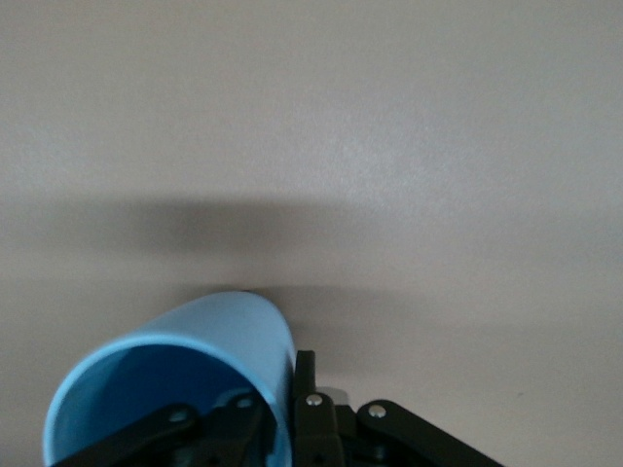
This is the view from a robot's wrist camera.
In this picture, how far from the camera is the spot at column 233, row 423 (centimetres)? Estimated at 10.7 centimetres.
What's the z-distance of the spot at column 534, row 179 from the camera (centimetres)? I'd estimate 21.0 centimetres.
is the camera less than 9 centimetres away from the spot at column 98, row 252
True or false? False.
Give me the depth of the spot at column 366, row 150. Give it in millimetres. 206 millimetres.
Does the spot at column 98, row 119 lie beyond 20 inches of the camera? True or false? False.
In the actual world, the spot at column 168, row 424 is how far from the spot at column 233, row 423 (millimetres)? Close to 18 millimetres.
